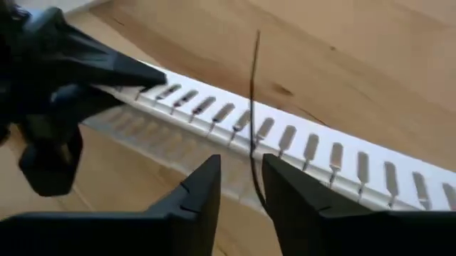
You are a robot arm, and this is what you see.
### gripper pushed 3 in where it points... still short of the duct at <299, 148>? Reply YES or NO.
NO

### left or right to line up w/ the duct at <299, 148>?
right

